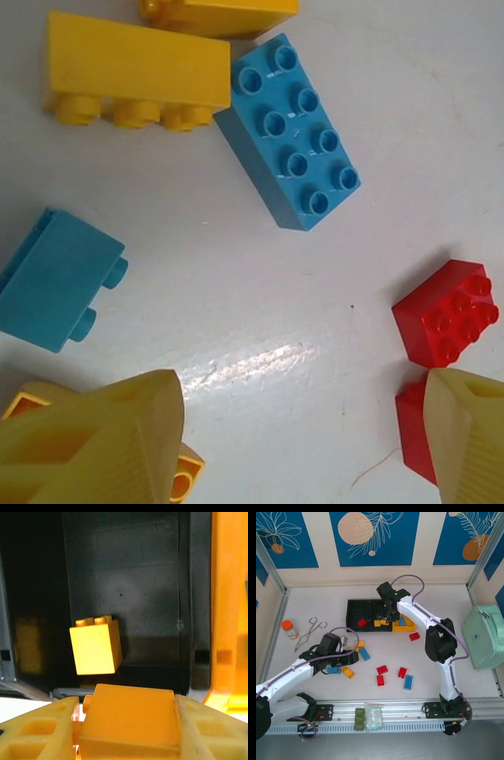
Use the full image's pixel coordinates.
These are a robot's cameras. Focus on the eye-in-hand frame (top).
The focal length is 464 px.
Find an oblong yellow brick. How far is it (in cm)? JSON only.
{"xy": [136, 87], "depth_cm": 12.2}
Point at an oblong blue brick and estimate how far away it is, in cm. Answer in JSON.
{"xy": [289, 134], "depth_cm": 16.2}
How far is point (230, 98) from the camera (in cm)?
14.9
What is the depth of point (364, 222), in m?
0.207
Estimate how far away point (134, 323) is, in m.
0.155
